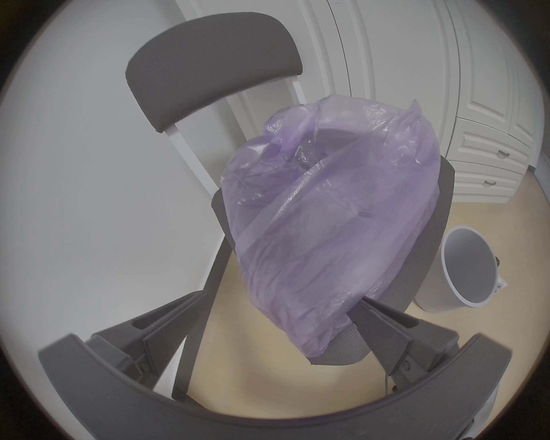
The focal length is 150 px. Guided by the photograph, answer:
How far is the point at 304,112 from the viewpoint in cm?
22.4

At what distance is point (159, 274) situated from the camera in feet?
1.365

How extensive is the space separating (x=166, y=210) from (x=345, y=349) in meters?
0.586

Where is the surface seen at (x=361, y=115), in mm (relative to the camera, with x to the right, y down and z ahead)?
(147, -179, 196)

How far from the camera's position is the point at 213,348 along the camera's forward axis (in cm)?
47.7

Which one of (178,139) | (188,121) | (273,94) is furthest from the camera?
(188,121)

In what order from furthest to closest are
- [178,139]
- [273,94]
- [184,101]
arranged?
[273,94]
[178,139]
[184,101]

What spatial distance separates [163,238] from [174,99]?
42.9cm

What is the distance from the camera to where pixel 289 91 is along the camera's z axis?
14.31 inches

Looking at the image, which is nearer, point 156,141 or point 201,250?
point 156,141

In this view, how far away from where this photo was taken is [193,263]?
21.71 inches

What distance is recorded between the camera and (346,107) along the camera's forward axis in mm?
207

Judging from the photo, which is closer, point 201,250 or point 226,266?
point 201,250

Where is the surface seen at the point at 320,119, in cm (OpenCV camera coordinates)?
(8.4, -18.8, 23.6)

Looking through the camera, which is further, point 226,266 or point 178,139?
point 226,266

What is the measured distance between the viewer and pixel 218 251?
683 mm

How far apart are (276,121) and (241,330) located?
0.680 meters

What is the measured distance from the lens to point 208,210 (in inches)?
24.87

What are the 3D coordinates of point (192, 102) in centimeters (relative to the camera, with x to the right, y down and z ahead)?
(-15.4, -22.0, 20.8)

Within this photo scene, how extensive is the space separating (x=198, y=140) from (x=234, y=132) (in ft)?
0.830

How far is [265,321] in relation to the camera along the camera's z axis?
0.501 m

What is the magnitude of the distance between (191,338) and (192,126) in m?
0.908

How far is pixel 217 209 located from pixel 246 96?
41.0 centimetres
